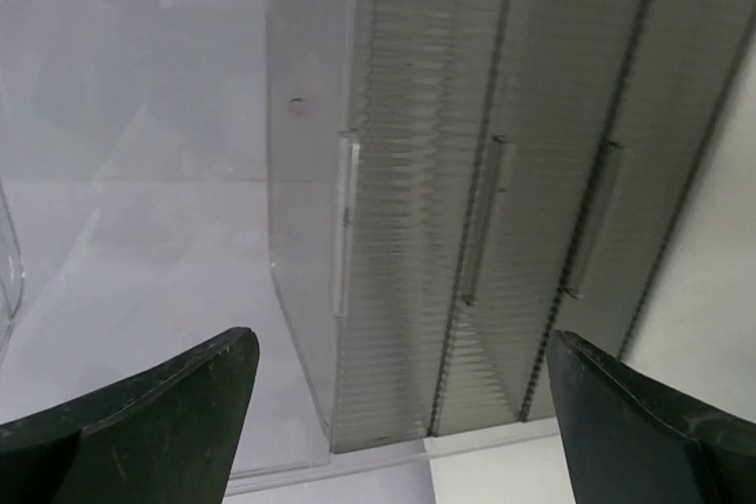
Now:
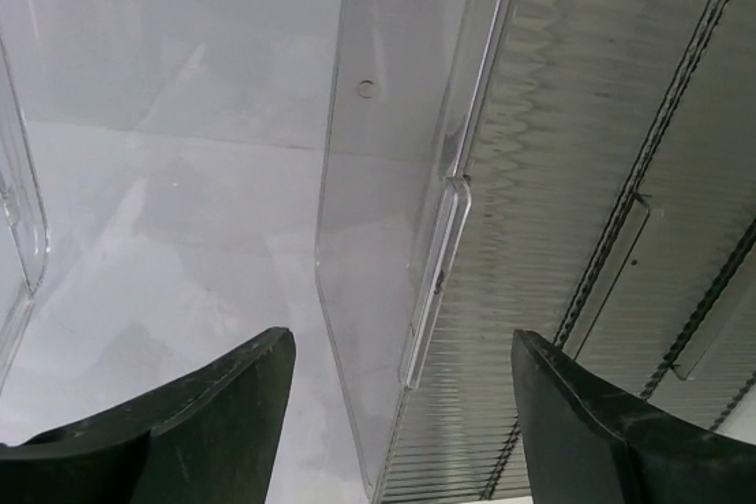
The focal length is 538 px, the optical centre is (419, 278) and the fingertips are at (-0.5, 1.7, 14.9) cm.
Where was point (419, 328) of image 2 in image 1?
[340, 263]
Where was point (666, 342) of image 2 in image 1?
[554, 267]
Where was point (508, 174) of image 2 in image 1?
[386, 123]
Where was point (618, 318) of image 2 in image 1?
[504, 247]
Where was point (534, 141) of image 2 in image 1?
[400, 94]
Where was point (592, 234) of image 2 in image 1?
[465, 171]
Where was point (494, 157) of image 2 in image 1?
[371, 109]
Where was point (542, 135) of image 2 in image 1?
[405, 89]
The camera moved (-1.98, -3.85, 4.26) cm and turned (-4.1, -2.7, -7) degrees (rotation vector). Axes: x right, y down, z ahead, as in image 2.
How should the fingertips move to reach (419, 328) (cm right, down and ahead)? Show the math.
In image 1: (340, 263)
Lens distortion: small
With the camera's turn undone = (340, 263) rotated by (4.1, 2.7, 7) degrees = (370, 217)
Parallax in y = 217 - 328 = -111 px
Pixels from centre = 217 - 278 = -61 px
Depth = (focal length * move down - pixels from centre * move ahead) / parallax = (538 * (-3.85) - (-61) * 4.26) / (-111) = (-2071.3 - (-259.86)) / (-111) = -1811.44 / (-111) = 16.3 cm
Right of the camera = (x - centre x) * depth / focal length = (419 - 419) * 16.3 / 538 = 0.0 cm
Down from the camera = (y - centre y) * depth / focal length = (328 - 278) * 16.3 / 538 = 1.5 cm
Offset = (right, down, depth) - fingertips = (0.0, 1.5, 16.3) - (-0.5, 1.7, 14.9) = (0.5, -0.2, 1.4) cm
Between the fingers? maybe
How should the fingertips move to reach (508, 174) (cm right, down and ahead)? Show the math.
In image 1: (386, 123)
Lens distortion: small
With the camera's turn undone = (386, 123) rotated by (4.1, 2.7, 7) degrees = (433, 79)
Parallax in y = 79 - 174 = -95 px
Pixels from centre = 79 - 278 = -199 px
Depth = (focal length * move down - pixels from centre * move ahead) / parallax = (538 * (-3.85) - (-199) * 4.26) / (-95) = (-2071.3 - (-847.74)) / (-95) = -1223.56 / (-95) = 12.9 cm
Right of the camera = (x - centre x) * depth / focal length = (508 - 419) * 12.9 / 538 = 2.1 cm
Down from the camera = (y - centre y) * depth / focal length = (174 - 278) * 12.9 / 538 = -2.5 cm
Offset = (right, down, depth) - fingertips = (2.1, -2.5, 12.9) - (-0.5, 1.7, 14.9) = (2.6, -4.2, -2.0) cm
Between the fingers? no
